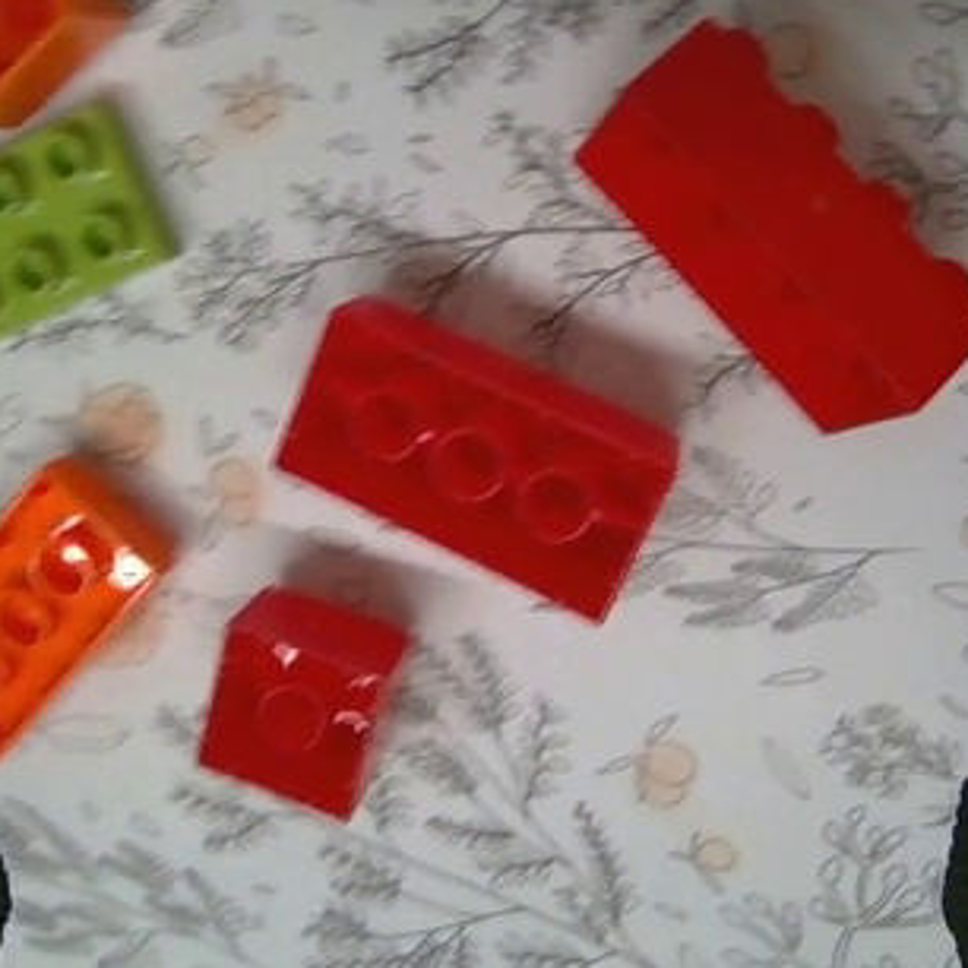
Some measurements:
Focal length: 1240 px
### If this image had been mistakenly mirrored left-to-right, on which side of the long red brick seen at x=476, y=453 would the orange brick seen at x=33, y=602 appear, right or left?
right

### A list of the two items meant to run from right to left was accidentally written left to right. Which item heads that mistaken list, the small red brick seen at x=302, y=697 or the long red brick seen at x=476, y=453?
the small red brick

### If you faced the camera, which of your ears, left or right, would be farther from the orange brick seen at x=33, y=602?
left

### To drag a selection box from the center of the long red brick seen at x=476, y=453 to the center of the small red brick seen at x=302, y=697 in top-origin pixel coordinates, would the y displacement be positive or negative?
positive

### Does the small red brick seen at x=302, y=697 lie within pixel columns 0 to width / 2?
yes

